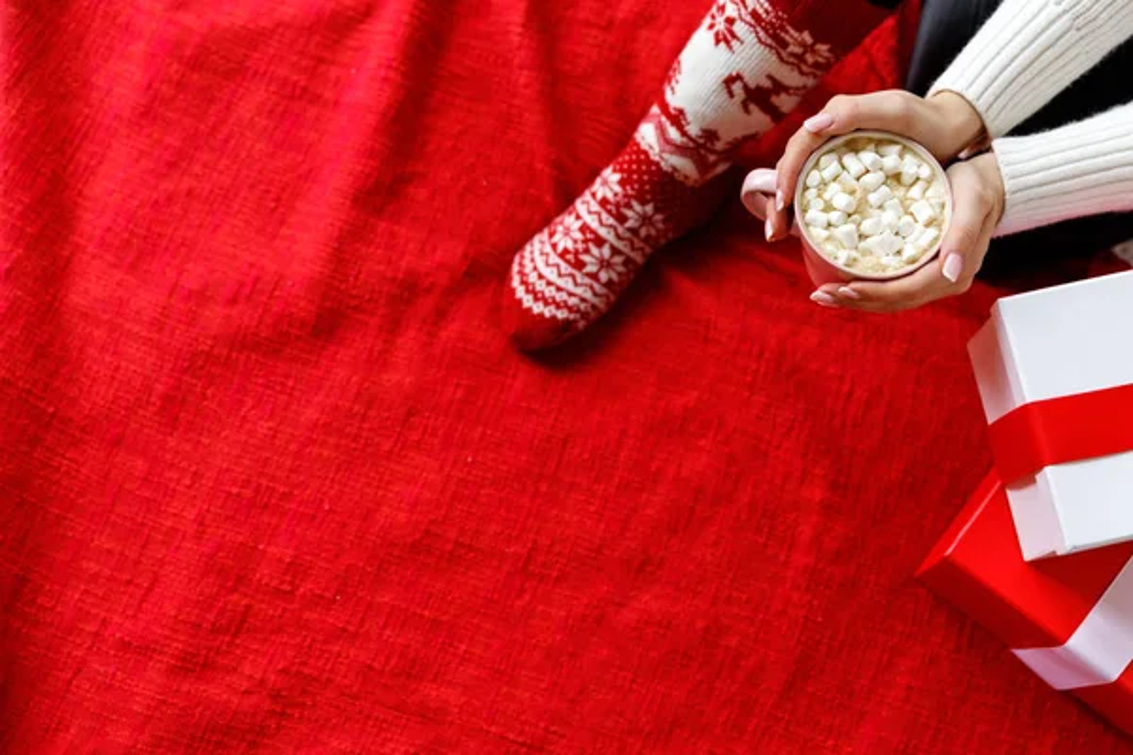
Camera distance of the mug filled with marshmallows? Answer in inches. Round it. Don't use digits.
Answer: thirty-seven inches
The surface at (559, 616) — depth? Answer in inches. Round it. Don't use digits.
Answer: forty-five inches
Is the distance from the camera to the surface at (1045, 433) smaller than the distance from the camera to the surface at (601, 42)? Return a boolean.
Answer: true
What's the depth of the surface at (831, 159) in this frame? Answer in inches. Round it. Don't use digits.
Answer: thirty-eight inches
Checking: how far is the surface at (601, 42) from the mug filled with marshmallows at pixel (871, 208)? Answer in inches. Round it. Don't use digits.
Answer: fifteen inches
